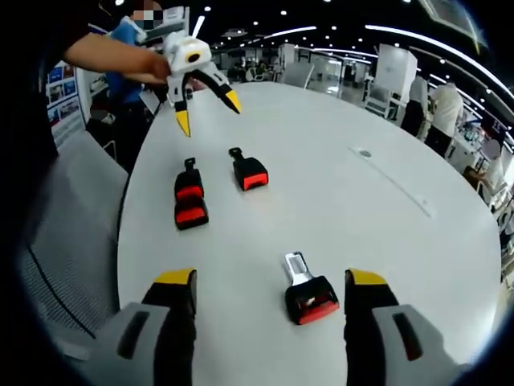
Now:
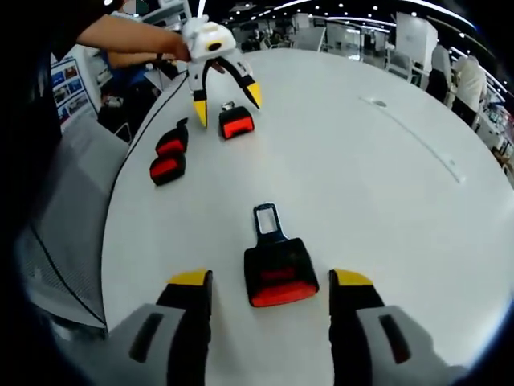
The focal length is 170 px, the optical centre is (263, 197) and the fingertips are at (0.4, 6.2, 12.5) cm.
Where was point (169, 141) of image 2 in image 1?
[187, 186]
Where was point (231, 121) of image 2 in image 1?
[250, 175]
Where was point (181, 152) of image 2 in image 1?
[201, 197]
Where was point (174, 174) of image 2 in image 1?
[200, 222]
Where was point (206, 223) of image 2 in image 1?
[242, 269]
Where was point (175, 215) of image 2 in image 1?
[208, 261]
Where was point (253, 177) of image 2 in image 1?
[275, 228]
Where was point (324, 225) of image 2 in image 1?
[335, 264]
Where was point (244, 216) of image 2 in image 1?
[274, 262]
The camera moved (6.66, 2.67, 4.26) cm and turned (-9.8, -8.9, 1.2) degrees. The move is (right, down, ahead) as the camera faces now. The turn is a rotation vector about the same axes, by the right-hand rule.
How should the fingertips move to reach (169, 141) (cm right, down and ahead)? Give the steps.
Same point in image 1: (187, 186)
Lens distortion: too large to triangulate
Depth ≈ 22.6 cm
Right of the camera ≈ -14.7 cm
Down from the camera ≈ -8.7 cm
Offset = (right, down, depth) − fingertips = (-14.7, -8.7, 22.6) − (0.4, 6.2, 12.5) = (-15.1, -14.9, 10.1) cm
Is that point where the fingertips would close? no
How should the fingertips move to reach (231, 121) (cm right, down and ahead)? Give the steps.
Same point in image 1: (250, 175)
Lens distortion: small
With the camera's turn undone = (250, 175) rotated by (9.8, 8.9, -1.2) degrees = (276, 144)
Shift in x = 276 − 231 = 45 px
Pixels from centre = 276 − 263 = 13 px
Depth = (focal length × move right − pixels from centre × move ahead) / shift = (170 × 6.66 − 13 × 4.26) / 45 = (1132.2 − 55.38) / 45 = 1076.82 / 45 = 23.9 cm
Right of the camera ≈ -4.8 cm
Down from the camera ≈ -11.7 cm
Offset = (right, down, depth) − fingertips = (-4.8, -11.7, 23.9) − (0.4, 6.2, 12.5) = (-5.2, -17.9, 11.4) cm
Is that point where the fingertips would close? no
